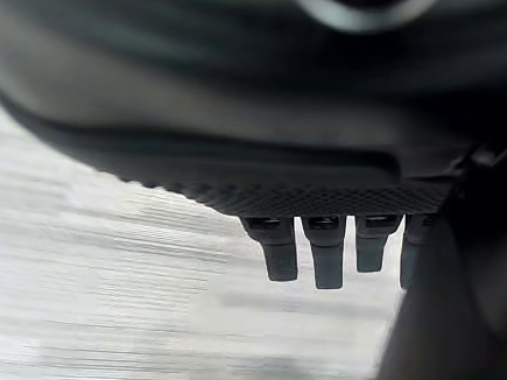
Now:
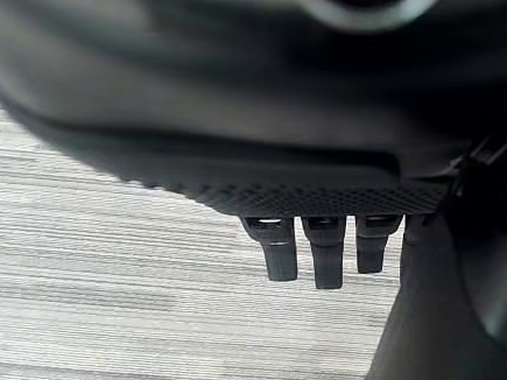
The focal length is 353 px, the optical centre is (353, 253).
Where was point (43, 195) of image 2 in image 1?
out of view
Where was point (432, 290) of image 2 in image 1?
on the gripper
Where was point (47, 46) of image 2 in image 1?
on the gripper
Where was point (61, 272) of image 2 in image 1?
out of view
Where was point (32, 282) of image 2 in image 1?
out of view
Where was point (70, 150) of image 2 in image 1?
on the gripper
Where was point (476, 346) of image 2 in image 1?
on the gripper
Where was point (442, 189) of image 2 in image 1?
on the gripper
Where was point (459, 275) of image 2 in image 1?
on the gripper
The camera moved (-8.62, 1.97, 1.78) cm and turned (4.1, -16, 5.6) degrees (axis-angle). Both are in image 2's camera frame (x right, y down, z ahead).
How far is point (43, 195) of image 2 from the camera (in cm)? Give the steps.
In image 1: out of view, so can't triangulate
Estimated depth ≈ 67.1 cm
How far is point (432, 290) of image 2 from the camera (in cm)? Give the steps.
In image 1: it moves with the camera, so can't triangulate
Estimated depth ≈ 6.9 cm
